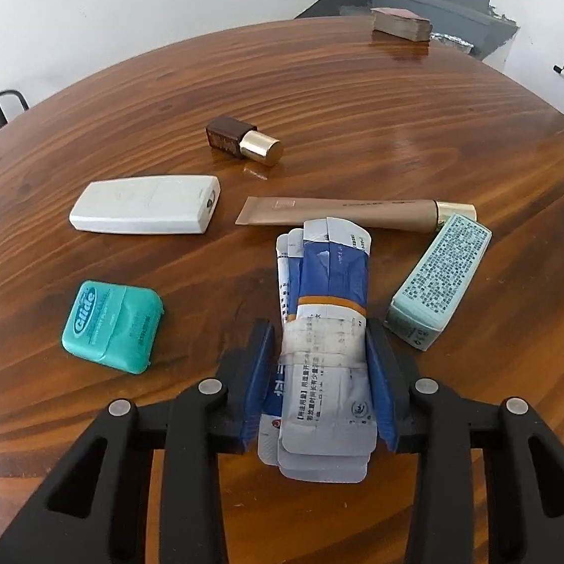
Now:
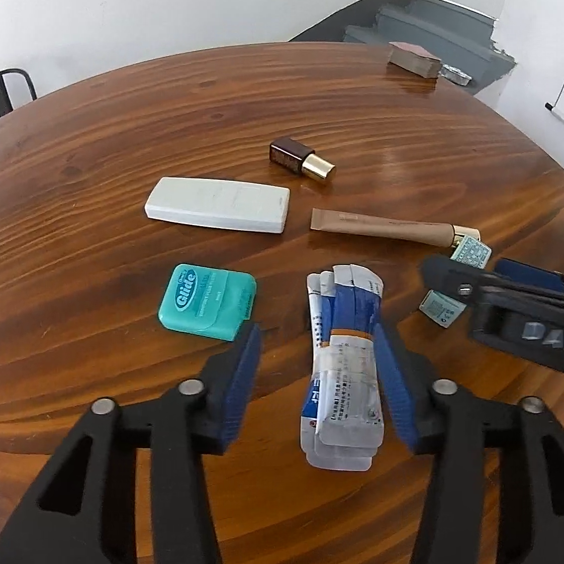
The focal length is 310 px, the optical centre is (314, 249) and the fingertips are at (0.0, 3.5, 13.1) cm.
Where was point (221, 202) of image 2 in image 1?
[137, 204]
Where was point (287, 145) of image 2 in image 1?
[223, 125]
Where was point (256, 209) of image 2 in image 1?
[172, 207]
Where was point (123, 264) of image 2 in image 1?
[48, 284]
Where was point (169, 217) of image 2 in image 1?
[90, 227]
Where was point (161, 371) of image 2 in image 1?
[71, 401]
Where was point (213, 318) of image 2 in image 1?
[104, 346]
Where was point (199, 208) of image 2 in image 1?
[117, 213]
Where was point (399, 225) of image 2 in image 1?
[357, 207]
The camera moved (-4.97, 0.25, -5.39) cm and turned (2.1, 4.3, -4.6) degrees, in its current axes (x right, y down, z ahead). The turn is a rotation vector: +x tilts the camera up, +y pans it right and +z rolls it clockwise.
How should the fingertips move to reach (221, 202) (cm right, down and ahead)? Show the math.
Match in image 1: (137, 204)
Lens distortion: too large to triangulate
Depth ~ 20.6 cm
Right of the camera ~ -6.4 cm
Down from the camera ~ -3.2 cm
From the fingertips = (right, down, depth) - fingertips = (-6.4, -3.2, 20.6) - (0.0, 3.5, 13.1) = (-6.4, -6.7, 7.5) cm
Between the fingers? no
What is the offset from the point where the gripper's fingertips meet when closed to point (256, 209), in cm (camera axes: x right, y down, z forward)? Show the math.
Match in image 1: (172, 207)
Lens distortion: too large to triangulate
Depth ~ 20.5 cm
Right of the camera = (x - centre x) * depth / focal length = (256 - 314) * 20.5 / 310 = -3.8 cm
Down from the camera = (y - centre y) * depth / focal length = (209 - 249) * 20.5 / 310 = -2.6 cm
From the fingertips = (right, down, depth) - fingertips = (-3.8, -2.6, 20.5) - (0.0, 3.5, 13.1) = (-3.8, -6.1, 7.4) cm
Between the fingers? no
